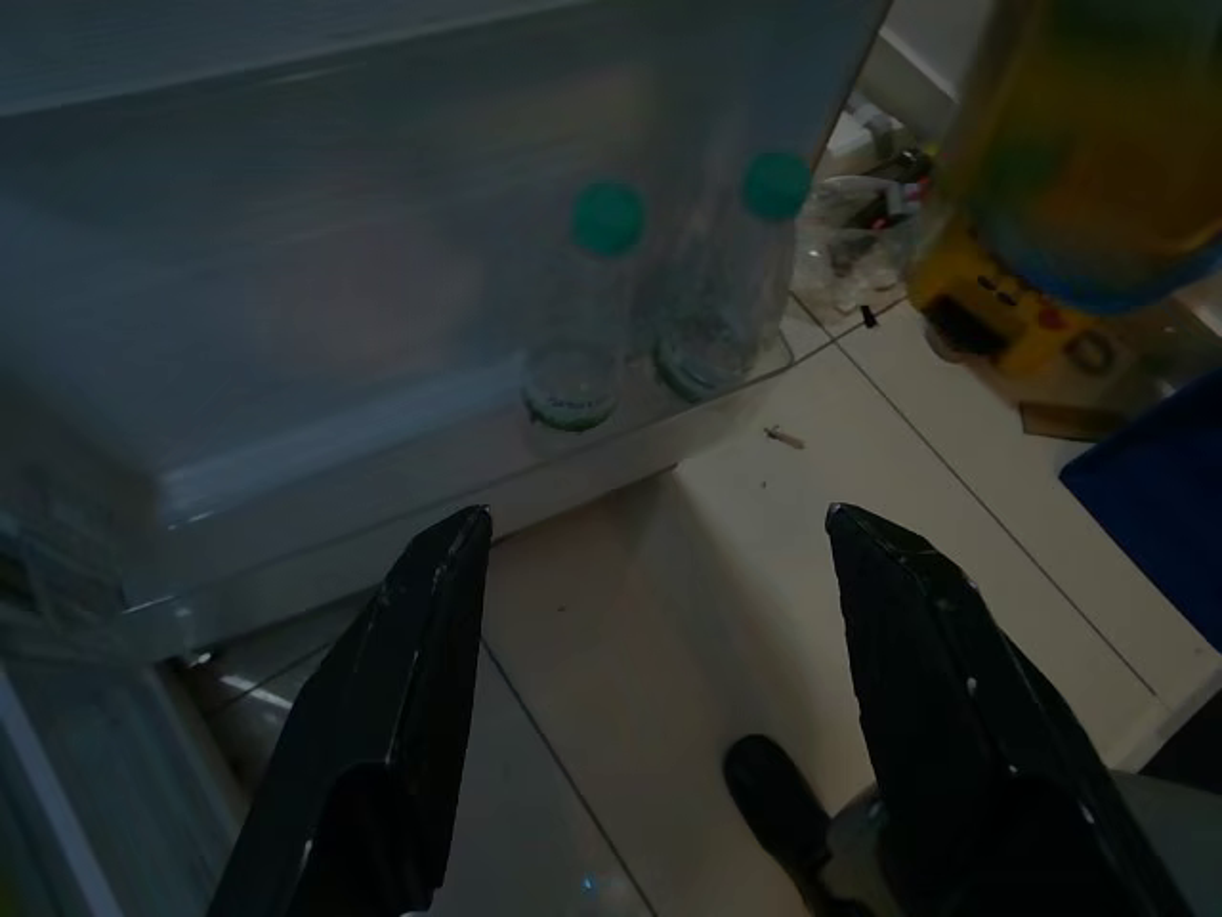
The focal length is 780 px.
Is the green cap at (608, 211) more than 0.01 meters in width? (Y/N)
Y.
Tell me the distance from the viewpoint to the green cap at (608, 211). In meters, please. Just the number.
0.306
